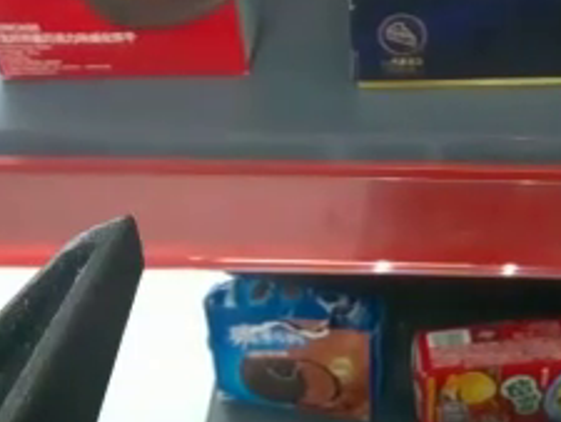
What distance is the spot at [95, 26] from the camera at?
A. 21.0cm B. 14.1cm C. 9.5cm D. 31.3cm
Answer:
D
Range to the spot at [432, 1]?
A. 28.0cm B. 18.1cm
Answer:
A
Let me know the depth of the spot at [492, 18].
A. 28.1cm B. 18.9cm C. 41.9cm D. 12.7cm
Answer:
A
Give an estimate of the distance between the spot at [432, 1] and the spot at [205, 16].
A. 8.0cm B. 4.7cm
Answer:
A
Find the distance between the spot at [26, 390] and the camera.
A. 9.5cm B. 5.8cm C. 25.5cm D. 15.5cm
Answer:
A
